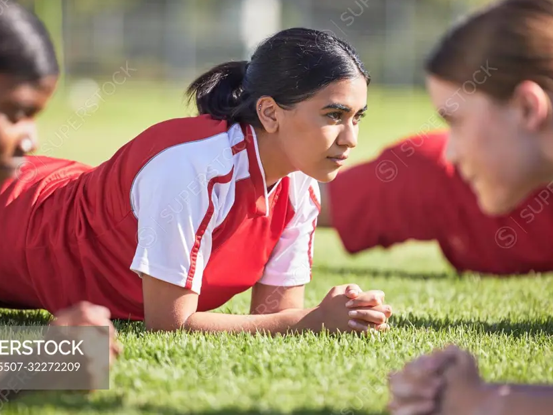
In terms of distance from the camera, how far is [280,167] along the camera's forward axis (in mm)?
8227

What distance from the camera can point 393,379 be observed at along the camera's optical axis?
5.82 metres

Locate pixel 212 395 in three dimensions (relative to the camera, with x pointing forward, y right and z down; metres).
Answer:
(6.18, -0.23, 0.68)

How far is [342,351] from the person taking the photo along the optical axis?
753cm

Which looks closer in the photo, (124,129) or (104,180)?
(104,180)

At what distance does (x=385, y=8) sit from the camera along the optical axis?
225ft

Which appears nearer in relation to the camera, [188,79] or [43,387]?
[43,387]

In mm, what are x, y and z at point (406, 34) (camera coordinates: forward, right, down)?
(67739, 5144, -6841)

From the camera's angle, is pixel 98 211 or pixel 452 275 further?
pixel 452 275

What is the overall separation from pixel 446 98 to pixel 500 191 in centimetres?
39

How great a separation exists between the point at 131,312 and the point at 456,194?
14.0 feet

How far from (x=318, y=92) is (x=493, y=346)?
143 centimetres

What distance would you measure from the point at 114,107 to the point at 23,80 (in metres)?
41.6

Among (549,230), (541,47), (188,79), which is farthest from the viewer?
(188,79)

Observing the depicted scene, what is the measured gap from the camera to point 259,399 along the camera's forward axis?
6185 mm

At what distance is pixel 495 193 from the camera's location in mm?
6260

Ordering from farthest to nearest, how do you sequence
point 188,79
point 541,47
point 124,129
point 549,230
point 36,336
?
point 188,79 → point 124,129 → point 549,230 → point 36,336 → point 541,47

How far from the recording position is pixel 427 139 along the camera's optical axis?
12998mm

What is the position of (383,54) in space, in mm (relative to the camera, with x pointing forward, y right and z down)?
(66979, 4169, -5978)

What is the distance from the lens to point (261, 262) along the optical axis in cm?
875

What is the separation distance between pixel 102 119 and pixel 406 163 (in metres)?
30.8

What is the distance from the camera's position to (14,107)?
601 centimetres

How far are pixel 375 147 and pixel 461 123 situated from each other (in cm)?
2763
